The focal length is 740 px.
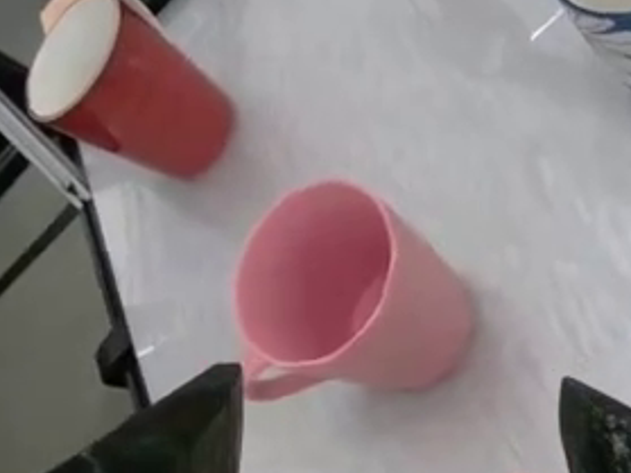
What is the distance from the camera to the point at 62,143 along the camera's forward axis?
680 mm

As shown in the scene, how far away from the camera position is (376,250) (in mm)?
383

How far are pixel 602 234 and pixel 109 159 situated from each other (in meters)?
0.429

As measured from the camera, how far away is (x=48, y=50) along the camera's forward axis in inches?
19.62

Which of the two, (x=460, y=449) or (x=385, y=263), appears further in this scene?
(x=385, y=263)

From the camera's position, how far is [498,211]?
39.1 centimetres

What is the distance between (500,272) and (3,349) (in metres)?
2.192

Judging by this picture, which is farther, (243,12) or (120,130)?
(243,12)

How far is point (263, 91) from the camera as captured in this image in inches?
21.31

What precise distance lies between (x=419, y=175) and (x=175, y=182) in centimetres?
21.8

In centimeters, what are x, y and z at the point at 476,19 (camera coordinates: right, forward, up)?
(9.6, 44.3, 13.0)

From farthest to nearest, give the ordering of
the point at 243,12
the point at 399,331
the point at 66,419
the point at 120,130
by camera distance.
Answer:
the point at 66,419, the point at 243,12, the point at 120,130, the point at 399,331

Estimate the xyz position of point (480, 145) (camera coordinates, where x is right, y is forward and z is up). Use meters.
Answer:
(0.092, 0.411, 0.050)

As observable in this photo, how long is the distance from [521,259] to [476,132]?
0.274 feet

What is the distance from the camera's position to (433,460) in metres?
0.366

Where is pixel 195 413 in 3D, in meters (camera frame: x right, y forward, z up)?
(-0.014, 0.086, -0.021)

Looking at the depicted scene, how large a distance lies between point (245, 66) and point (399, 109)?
158mm

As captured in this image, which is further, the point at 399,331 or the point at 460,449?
the point at 460,449

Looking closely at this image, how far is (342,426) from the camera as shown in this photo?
0.405 meters

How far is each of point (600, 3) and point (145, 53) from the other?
0.293 m

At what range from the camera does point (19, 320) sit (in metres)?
2.262

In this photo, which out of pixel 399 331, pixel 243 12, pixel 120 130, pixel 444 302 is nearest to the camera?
pixel 399 331

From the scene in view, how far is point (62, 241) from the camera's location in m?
2.256
